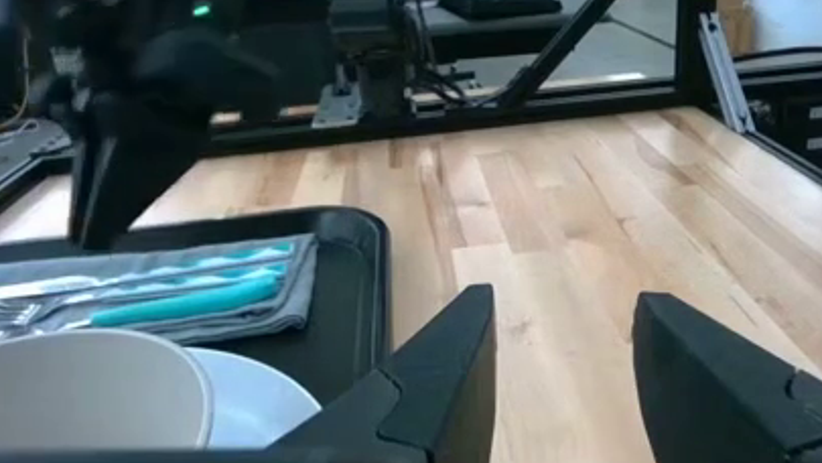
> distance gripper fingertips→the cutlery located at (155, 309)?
0.375 m
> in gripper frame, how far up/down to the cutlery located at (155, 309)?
0.147 m down
